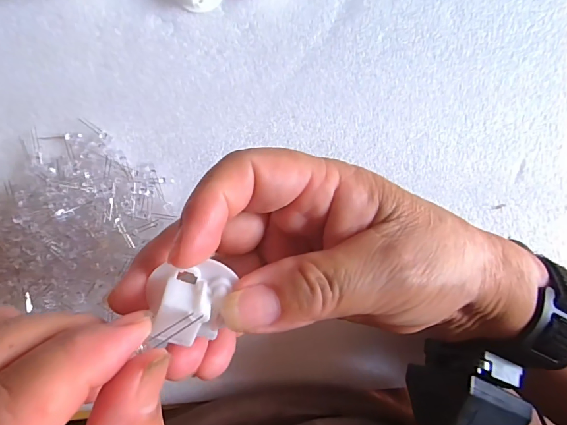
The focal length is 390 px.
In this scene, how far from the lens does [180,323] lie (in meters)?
0.12

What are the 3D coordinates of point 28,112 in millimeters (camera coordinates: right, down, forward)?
(-162, -64, 239)

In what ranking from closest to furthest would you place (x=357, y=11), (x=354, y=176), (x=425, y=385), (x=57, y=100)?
(x=354, y=176)
(x=425, y=385)
(x=57, y=100)
(x=357, y=11)

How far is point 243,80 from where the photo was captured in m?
0.26

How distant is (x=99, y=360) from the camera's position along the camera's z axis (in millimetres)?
94

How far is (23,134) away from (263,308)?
209 millimetres

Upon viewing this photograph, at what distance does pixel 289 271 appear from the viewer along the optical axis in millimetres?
130

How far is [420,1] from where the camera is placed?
27.6 cm

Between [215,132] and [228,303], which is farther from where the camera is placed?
[215,132]

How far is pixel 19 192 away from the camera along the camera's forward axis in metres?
0.23

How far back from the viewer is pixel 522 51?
285mm

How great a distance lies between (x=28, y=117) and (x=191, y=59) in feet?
0.36

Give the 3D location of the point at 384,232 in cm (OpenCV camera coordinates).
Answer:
(3.5, 0.7, 14.2)

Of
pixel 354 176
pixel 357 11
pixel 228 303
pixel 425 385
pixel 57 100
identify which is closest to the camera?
pixel 228 303

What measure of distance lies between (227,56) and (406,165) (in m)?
0.14

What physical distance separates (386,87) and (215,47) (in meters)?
0.12

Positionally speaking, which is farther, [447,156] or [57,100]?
[447,156]

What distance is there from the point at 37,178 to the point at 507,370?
28.6 cm

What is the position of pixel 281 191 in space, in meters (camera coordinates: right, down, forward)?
(-0.001, -0.007, 0.136)

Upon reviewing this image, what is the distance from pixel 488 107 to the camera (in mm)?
281

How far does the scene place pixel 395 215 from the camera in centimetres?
14.6

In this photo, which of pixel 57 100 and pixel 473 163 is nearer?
pixel 57 100

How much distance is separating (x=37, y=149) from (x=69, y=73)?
5.3 cm
